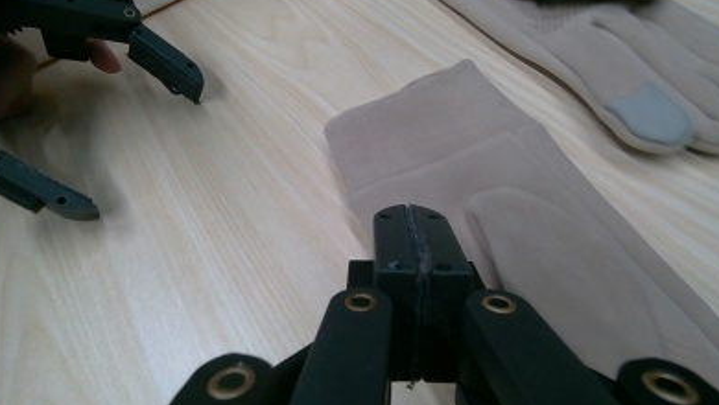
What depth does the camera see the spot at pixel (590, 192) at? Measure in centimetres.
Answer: 15.3
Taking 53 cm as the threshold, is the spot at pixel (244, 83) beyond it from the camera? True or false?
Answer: False.
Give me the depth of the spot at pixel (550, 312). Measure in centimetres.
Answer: 11.5
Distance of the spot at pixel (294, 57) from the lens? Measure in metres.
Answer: 0.238
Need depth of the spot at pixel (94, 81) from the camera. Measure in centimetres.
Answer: 26.1
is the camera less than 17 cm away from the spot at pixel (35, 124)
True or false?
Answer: False.
